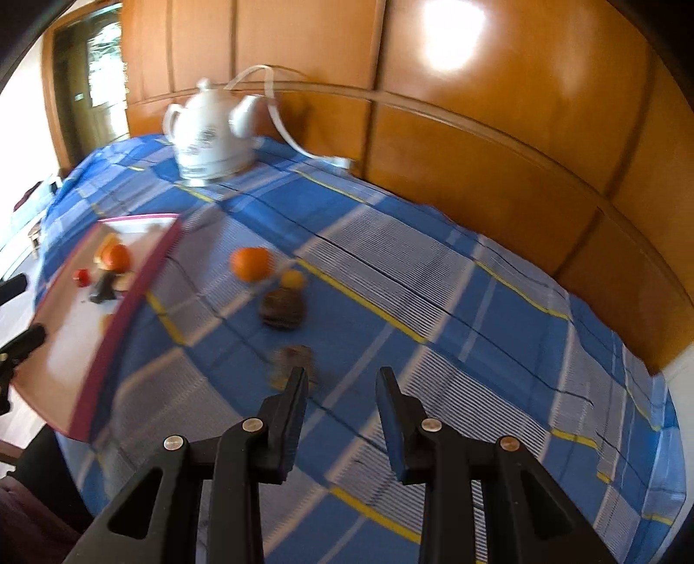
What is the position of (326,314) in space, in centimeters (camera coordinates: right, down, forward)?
(-1.4, 1.1, 25.9)

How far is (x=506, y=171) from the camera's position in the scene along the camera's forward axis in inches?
11.62

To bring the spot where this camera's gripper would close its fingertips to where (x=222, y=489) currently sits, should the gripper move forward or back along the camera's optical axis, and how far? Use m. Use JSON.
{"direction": "back", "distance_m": 0.081}

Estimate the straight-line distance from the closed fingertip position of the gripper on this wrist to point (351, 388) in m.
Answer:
0.09

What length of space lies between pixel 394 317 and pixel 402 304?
0.77 inches

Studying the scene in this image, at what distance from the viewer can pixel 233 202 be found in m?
0.35

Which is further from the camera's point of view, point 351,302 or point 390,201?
point 390,201

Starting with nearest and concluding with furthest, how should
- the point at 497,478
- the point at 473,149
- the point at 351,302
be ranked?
the point at 497,478 < the point at 351,302 < the point at 473,149

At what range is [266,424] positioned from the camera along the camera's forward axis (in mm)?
76

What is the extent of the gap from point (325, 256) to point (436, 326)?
0.15 meters

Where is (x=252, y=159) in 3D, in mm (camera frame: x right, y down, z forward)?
(-170, -275, 435)

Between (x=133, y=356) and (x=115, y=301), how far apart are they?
10.2 cm

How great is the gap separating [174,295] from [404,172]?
387mm

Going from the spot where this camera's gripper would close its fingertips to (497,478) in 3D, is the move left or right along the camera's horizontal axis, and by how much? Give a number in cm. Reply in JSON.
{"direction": "right", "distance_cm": 4.2}

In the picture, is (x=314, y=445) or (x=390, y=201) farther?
(x=390, y=201)

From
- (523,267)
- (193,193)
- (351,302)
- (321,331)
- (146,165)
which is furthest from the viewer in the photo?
(146,165)

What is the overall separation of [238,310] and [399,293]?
169 millimetres

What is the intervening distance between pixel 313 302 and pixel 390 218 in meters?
0.18

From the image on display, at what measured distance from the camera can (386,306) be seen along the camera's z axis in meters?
0.27

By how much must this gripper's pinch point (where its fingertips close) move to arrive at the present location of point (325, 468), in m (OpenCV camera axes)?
(-0.013, 0.087, 0.043)

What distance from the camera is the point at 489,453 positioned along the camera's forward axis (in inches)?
2.45

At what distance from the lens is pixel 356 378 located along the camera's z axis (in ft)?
0.73

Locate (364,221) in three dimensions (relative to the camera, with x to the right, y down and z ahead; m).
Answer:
(0.032, -0.114, 0.355)

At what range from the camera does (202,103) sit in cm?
30.5

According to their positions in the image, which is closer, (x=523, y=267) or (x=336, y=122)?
(x=523, y=267)

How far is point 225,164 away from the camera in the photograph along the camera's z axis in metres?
0.39

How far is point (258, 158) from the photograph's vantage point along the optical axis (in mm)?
469
